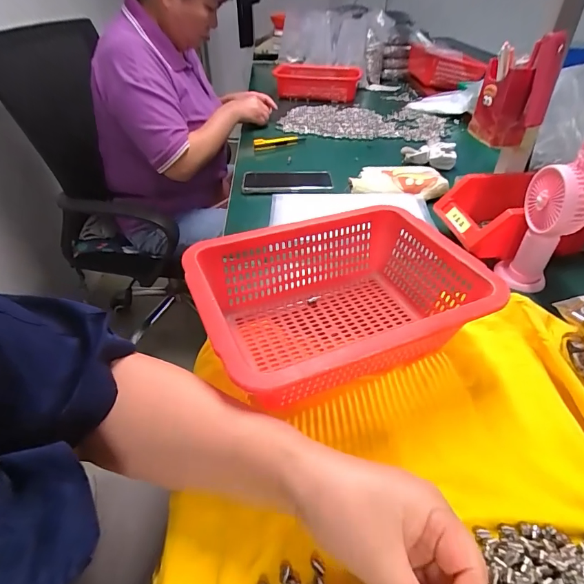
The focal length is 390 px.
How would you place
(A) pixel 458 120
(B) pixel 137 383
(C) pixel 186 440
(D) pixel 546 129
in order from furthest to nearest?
(A) pixel 458 120 → (D) pixel 546 129 → (B) pixel 137 383 → (C) pixel 186 440

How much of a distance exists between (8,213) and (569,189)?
4.175 ft

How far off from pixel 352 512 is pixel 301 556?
8.1 centimetres

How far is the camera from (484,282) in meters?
0.37

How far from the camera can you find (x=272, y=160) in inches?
35.43

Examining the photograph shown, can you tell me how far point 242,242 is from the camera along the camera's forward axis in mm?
405

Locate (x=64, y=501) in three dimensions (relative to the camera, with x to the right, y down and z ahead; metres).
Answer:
(-0.127, 0.117, 0.218)

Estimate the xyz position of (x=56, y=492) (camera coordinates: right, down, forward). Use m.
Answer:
(-0.134, 0.114, 0.221)

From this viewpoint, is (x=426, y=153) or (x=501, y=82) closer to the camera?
(x=501, y=82)

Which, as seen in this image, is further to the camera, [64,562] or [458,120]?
[458,120]

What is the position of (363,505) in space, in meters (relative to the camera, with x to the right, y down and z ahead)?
(0.039, 0.116, 0.211)

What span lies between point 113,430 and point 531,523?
0.994 feet

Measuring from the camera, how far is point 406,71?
1.54 m

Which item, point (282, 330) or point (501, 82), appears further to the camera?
point (501, 82)

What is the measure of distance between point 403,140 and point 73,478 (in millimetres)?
976

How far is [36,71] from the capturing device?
1.02 m

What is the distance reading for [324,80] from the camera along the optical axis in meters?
1.24

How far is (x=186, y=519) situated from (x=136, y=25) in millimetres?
970

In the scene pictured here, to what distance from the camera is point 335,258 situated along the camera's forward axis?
0.47 metres

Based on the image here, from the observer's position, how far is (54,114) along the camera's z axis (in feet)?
3.50

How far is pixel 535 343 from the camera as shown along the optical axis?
1.297ft

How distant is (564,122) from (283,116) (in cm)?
66.7

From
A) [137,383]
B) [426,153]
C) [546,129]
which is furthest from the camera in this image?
[426,153]
